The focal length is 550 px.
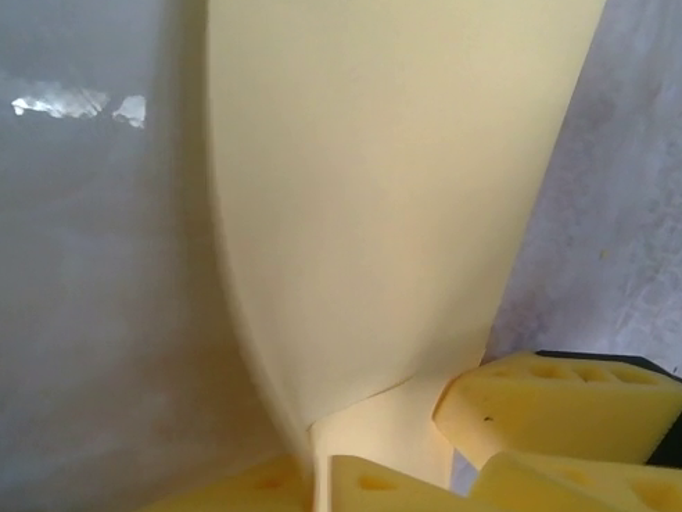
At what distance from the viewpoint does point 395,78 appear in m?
0.090

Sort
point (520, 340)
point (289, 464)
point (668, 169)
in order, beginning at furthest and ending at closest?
point (668, 169) > point (520, 340) > point (289, 464)

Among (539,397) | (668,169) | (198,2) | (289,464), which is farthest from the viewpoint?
(668,169)

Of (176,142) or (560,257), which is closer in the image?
(176,142)

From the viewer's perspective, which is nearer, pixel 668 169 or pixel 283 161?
pixel 283 161

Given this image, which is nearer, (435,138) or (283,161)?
(283,161)

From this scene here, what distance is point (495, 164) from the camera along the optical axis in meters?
0.121

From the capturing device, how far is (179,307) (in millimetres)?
73

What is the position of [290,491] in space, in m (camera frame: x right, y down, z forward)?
(-0.007, 0.033, 0.074)

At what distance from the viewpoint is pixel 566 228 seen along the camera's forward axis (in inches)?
6.46

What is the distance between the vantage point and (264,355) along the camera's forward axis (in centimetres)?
8.7

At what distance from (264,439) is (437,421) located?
0.056 meters

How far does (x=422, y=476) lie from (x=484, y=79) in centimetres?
10.1

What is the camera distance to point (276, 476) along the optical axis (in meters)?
0.080

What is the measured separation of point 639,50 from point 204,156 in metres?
0.144

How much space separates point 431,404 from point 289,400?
0.054 metres

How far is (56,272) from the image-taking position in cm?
5.9

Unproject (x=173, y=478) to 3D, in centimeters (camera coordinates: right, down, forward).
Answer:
(-2.6, 3.4, 8.2)

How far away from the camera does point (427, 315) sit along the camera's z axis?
0.120 meters

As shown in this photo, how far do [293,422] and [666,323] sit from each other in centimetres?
31.3

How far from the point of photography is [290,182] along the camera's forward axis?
0.081 meters

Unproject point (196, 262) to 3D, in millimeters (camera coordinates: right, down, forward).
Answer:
(-19, 1, 72)

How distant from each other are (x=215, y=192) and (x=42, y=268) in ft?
0.076
